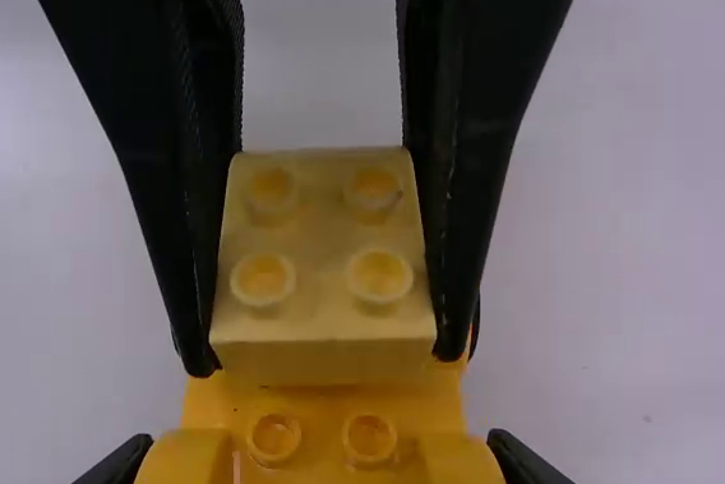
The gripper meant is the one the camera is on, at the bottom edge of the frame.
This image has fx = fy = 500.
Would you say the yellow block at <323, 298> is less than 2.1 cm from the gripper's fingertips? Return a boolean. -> False
